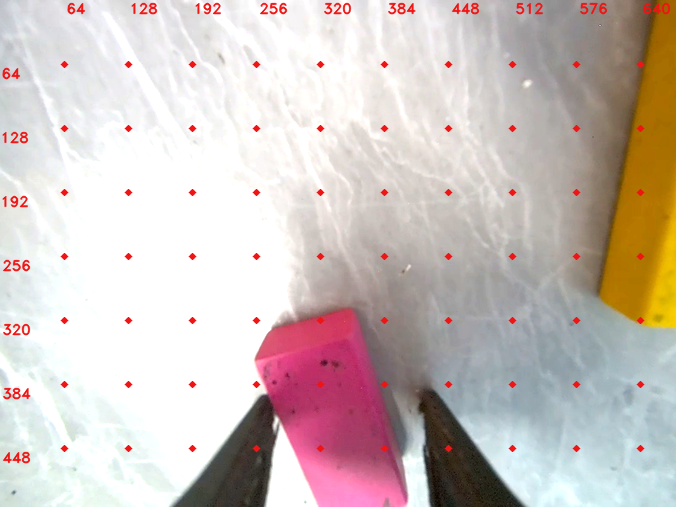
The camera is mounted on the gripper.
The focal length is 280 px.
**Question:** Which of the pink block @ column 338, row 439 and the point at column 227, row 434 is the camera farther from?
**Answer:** the point at column 227, row 434

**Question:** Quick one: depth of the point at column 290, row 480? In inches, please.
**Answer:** 4.4 inches

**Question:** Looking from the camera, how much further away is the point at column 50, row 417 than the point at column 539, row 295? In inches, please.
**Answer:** 1.1 inches

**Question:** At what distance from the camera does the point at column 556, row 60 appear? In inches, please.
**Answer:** 2.5 inches

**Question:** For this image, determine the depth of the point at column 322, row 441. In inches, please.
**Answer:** 3.3 inches

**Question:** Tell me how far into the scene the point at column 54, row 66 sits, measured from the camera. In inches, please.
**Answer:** 2.9 inches

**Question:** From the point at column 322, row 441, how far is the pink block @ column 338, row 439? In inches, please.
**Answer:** 0.2 inches

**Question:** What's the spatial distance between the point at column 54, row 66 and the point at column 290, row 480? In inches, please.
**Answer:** 5.6 inches

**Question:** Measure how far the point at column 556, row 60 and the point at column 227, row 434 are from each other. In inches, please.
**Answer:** 5.7 inches

